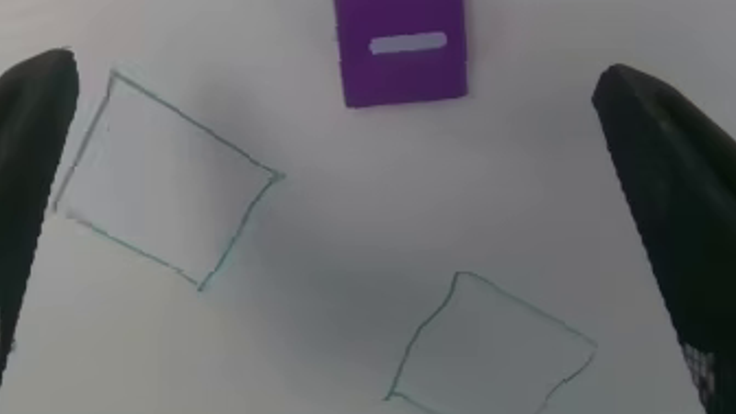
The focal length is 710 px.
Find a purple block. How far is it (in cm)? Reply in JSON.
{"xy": [399, 7], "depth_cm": 16.3}
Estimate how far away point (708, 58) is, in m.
0.180
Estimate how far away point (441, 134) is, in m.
0.189
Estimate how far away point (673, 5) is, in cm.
17.6
